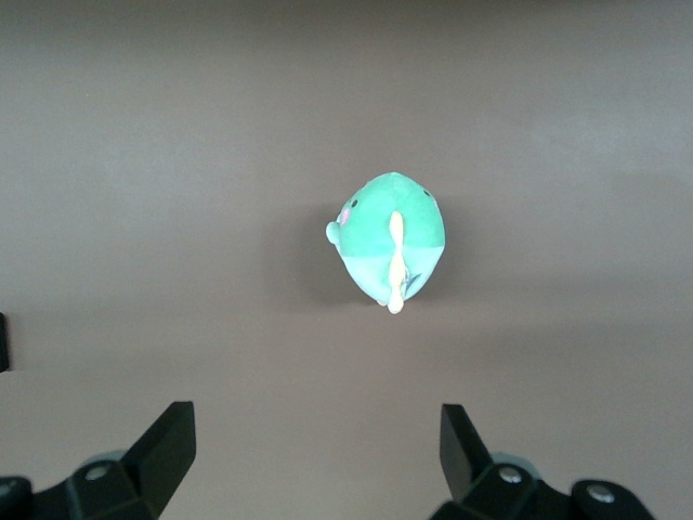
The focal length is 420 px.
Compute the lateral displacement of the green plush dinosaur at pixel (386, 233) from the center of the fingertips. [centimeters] right: 4.5 centimeters
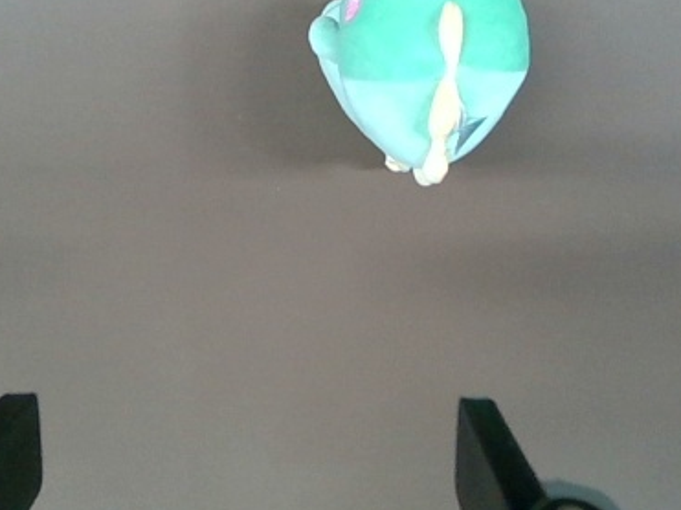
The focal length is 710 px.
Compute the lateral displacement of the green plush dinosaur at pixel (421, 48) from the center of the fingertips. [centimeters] right: 7.1 centimeters
